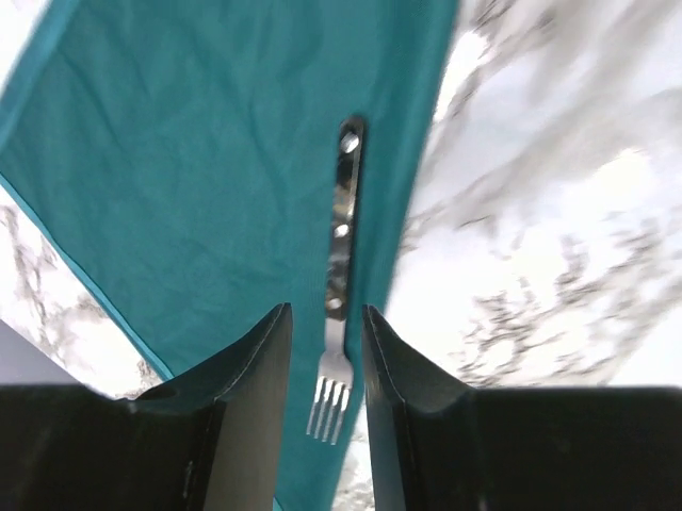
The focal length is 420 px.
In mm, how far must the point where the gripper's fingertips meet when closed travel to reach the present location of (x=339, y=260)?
84

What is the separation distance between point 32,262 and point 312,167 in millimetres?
300

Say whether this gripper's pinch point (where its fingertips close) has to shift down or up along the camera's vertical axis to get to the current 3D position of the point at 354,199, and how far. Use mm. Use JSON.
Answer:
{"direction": "up", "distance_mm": 50}

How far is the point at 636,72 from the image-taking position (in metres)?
0.155

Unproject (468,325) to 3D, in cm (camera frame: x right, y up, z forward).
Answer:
(6.9, -3.6, 23.1)

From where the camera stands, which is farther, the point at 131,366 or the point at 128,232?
the point at 131,366

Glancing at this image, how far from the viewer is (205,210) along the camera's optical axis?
26.2 cm

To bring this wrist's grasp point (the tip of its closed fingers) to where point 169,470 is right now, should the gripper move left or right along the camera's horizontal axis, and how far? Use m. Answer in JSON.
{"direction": "left", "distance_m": 0.017}

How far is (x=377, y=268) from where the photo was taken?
23.1 centimetres

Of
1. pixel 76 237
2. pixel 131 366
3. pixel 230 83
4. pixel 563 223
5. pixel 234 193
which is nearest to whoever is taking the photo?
pixel 563 223

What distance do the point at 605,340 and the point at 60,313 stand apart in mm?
435

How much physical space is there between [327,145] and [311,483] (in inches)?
11.27

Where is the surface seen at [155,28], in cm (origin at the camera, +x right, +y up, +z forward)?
(-9.9, 12.2, 21.7)

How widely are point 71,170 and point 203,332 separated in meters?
0.147

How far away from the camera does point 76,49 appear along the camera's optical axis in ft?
0.793

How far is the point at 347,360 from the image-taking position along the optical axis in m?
0.274

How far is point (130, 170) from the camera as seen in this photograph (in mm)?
270

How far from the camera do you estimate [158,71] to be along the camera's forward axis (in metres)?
0.229

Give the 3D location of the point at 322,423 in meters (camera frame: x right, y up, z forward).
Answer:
(-0.016, -0.121, 0.310)

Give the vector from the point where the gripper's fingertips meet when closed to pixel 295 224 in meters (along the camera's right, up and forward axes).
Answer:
(-0.021, 0.040, 0.091)

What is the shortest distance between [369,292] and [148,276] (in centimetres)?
17.6

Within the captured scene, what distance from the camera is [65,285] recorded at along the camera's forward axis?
0.361 m

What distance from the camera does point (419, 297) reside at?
0.235m

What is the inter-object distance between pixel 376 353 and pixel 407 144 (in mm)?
127

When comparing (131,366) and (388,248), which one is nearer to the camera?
(388,248)

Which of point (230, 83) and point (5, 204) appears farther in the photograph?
point (5, 204)

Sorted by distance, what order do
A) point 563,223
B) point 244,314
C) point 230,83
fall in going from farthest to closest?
point 244,314
point 230,83
point 563,223
